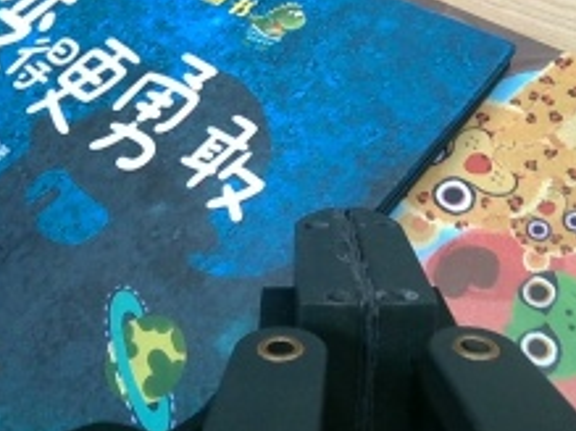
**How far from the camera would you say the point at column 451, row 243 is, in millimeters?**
114 mm

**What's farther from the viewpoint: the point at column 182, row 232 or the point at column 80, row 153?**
The point at column 80, row 153

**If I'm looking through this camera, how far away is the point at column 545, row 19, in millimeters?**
166 mm

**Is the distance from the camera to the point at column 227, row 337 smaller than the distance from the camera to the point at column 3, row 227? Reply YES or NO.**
YES

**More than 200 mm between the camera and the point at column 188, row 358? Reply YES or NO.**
NO

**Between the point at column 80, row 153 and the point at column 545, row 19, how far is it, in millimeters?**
135 mm

